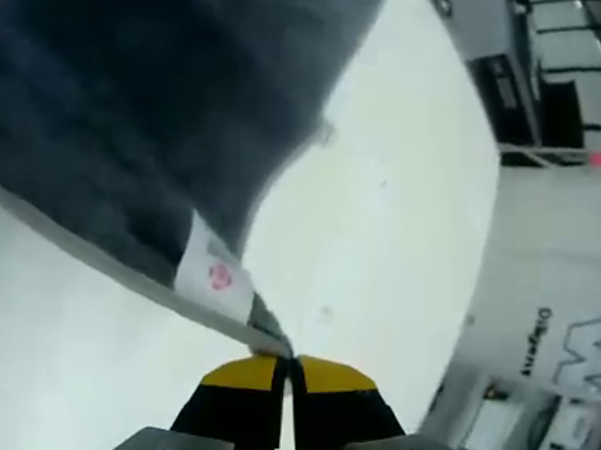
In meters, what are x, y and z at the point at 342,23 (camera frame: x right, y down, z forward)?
(0.061, -0.273, 0.364)

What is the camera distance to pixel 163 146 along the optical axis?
0.777 ft

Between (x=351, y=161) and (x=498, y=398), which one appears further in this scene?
(x=498, y=398)

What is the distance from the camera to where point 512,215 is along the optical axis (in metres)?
2.218

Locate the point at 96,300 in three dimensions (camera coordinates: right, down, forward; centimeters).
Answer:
(-16.6, 6.4, 21.4)

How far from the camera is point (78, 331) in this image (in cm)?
20.4

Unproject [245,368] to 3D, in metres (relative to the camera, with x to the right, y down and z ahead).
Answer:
(-0.017, 0.047, 0.095)

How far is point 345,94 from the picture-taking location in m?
0.380

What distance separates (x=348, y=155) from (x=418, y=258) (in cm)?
25.7

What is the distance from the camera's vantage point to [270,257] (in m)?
0.325

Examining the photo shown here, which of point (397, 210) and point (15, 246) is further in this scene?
point (397, 210)

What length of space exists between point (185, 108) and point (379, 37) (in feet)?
1.139

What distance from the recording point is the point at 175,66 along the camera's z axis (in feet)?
0.770

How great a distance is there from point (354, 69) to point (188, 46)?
0.235 metres

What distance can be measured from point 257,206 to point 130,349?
7.20 inches

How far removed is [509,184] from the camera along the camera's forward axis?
90.68 inches

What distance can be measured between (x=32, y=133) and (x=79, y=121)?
39mm

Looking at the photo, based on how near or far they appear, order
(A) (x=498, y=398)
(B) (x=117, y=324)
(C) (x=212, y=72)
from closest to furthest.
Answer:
1. (B) (x=117, y=324)
2. (C) (x=212, y=72)
3. (A) (x=498, y=398)

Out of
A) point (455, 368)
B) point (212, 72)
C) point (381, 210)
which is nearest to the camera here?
point (212, 72)

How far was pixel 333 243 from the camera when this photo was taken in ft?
1.261

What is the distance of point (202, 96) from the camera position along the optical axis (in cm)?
25.6

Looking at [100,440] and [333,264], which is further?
[333,264]

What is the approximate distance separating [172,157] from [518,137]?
2798mm
